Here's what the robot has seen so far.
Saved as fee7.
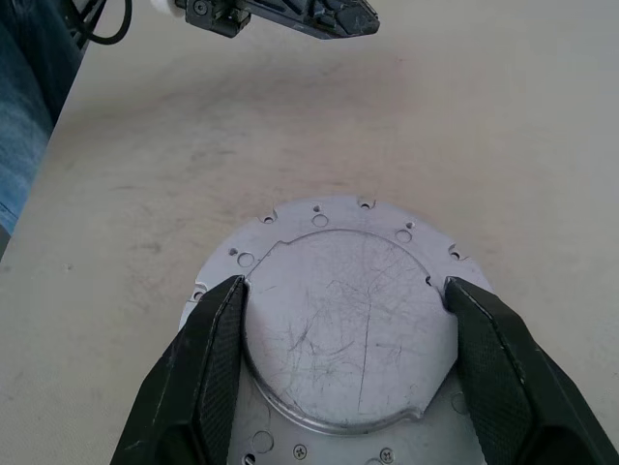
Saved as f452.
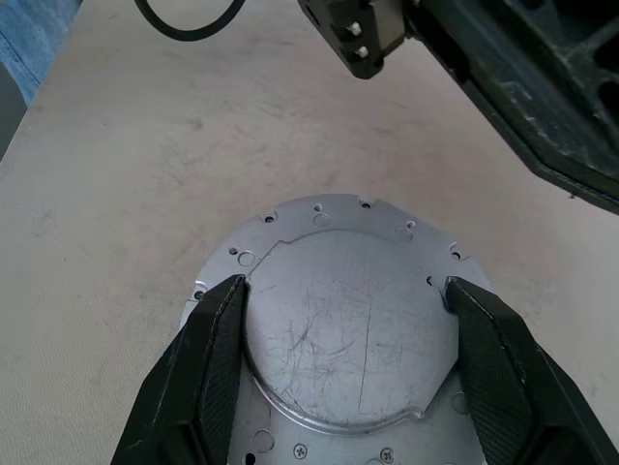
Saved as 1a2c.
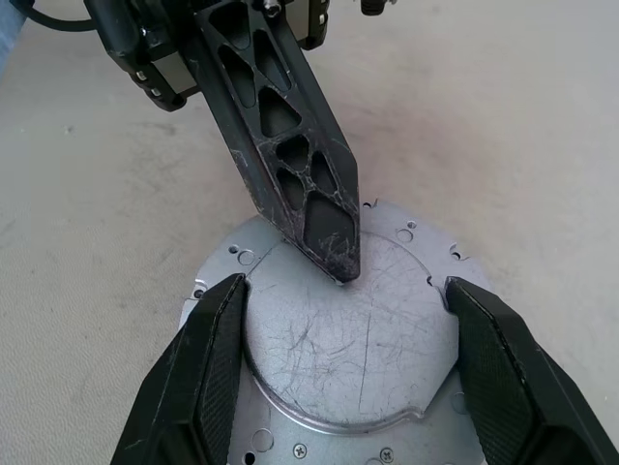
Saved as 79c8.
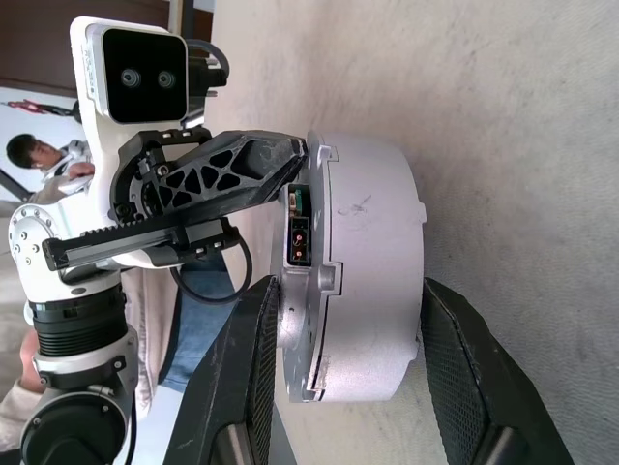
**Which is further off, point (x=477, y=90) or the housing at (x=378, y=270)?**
point (x=477, y=90)

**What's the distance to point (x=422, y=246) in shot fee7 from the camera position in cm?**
11.3cm

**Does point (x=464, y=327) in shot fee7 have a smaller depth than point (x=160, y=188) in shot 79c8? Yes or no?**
yes

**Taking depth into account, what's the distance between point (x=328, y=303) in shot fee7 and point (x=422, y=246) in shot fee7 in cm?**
3.4cm

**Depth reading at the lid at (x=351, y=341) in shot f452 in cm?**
9.5cm

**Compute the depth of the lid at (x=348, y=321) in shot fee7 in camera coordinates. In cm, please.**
9.8cm

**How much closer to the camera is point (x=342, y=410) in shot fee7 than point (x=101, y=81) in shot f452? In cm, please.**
11.0cm

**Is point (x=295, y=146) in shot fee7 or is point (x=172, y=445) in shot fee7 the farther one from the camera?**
point (x=295, y=146) in shot fee7

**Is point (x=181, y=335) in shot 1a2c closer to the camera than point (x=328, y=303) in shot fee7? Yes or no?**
yes

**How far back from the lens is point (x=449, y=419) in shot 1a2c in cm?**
8.9cm

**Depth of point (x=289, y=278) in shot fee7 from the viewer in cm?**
10.5cm

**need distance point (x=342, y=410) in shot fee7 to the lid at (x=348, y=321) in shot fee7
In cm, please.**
2.2cm

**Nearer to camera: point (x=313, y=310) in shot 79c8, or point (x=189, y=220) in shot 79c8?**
point (x=313, y=310) in shot 79c8

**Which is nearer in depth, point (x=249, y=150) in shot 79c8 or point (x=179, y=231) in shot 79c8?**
point (x=249, y=150) in shot 79c8

